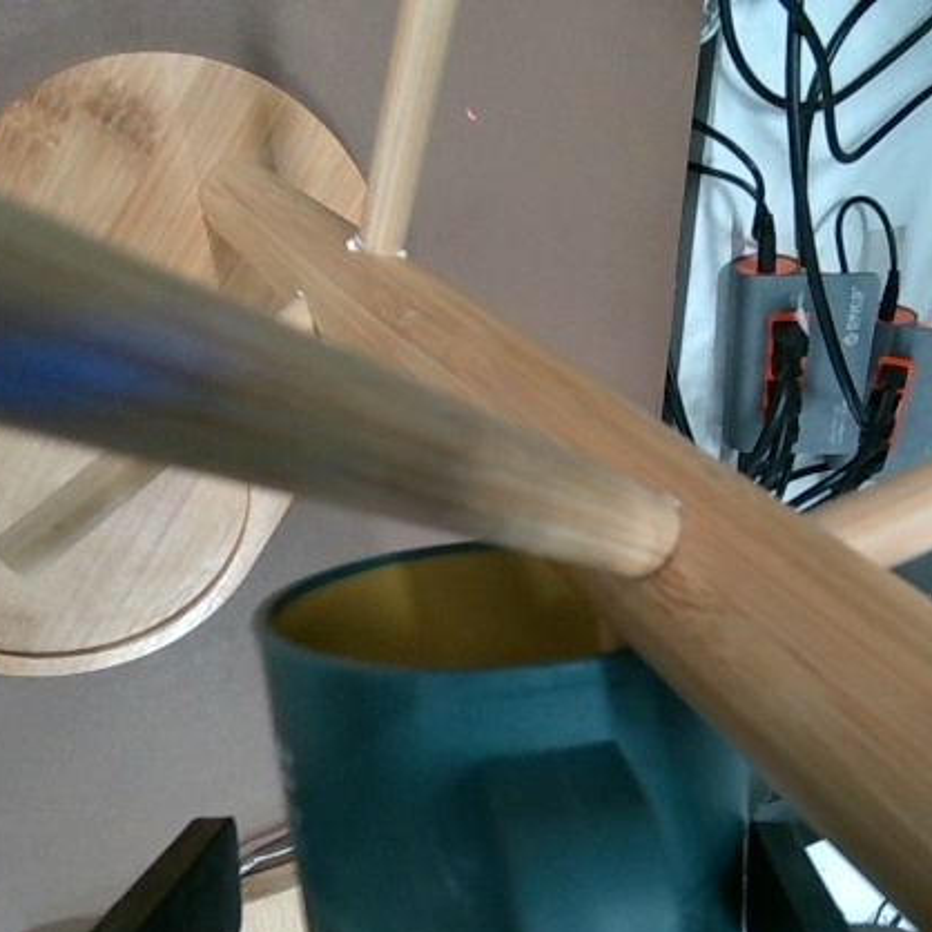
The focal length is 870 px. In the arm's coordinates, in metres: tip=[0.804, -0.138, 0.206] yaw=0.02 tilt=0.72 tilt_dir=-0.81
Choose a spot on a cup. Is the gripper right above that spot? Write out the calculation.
Cup: pixel (507, 846)
Where the gripper would land: (224, 447)
Offset right in the picture ≈ -0.013 m, ignoring height (the point only appears right of the landing spot because of the viewpoint)
Offset up in the picture ≈ 0.055 m, ignoring height (the point only appears below the landing spot because of the viewpoint)
Picture right, in the arm's axes = (cos(yaw), sin(yaw)) = (cos(0.02), sin(0.02)) = (1.000, 0.020)
Picture up, in the arm's axes = (-sin(yaw), cos(yaw)) = (-0.020, 1.000)
Move = offset right * picture right + offset up * picture up = -0.013 * (1.000, 0.020) + 0.055 * (-0.020, 1.000) = (-0.014, 0.055) m
New position = tip + move = (0.804, -0.138) + (-0.014, 0.055) = (0.790, -0.083) m
Length of the move = sqrt((-0.014)^2 + 0.055^2) = 0.057 m
Lined up (within 0.02 m)? 0.057 >= 0.02, so no
